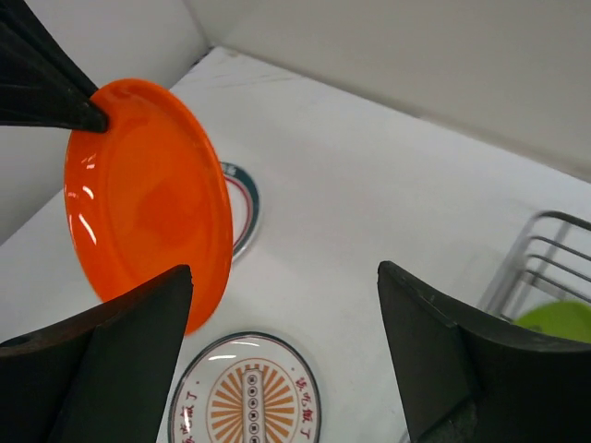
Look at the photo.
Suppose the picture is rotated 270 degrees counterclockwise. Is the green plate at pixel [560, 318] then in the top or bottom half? Bottom
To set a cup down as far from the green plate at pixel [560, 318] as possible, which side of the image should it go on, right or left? Left
